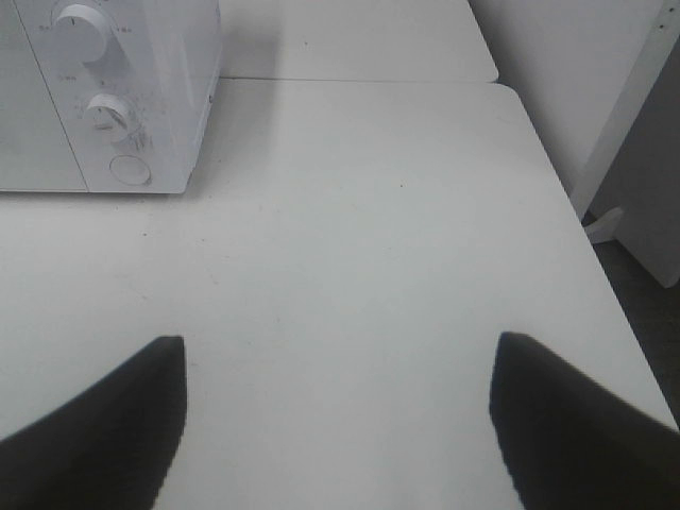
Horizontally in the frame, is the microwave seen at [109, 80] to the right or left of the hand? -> left
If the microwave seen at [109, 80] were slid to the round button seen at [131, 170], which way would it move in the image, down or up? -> down
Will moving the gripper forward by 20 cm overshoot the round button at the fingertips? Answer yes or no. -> no
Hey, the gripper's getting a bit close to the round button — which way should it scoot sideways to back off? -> right
